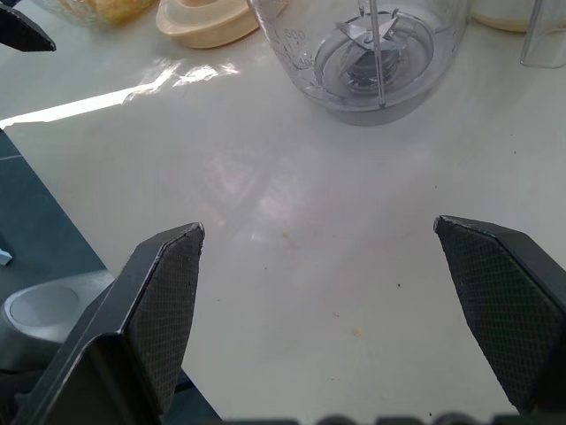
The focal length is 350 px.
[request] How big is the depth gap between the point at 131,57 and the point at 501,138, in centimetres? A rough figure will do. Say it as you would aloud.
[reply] seventeen centimetres
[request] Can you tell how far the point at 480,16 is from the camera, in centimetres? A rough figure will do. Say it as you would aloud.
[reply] twenty-two centimetres
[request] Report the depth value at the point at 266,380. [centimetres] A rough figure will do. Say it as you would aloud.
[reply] eighteen centimetres
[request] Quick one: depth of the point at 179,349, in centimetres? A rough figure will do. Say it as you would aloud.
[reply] eight centimetres
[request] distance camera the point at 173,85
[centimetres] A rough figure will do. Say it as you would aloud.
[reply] thirty-two centimetres
